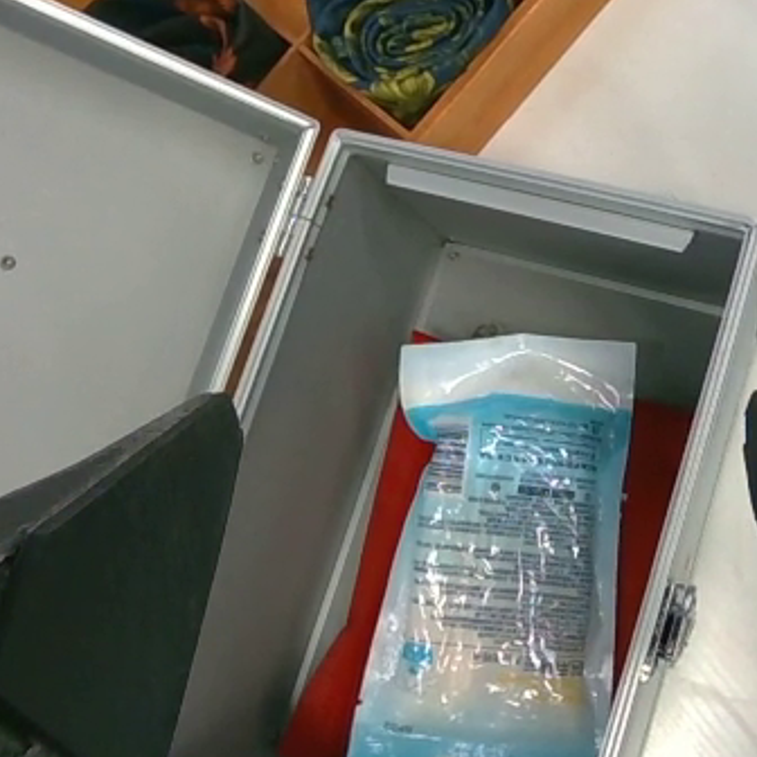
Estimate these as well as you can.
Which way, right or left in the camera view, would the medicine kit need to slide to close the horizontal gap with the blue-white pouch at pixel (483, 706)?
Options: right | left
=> right
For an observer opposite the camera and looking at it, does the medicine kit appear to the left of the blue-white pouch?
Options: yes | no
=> no
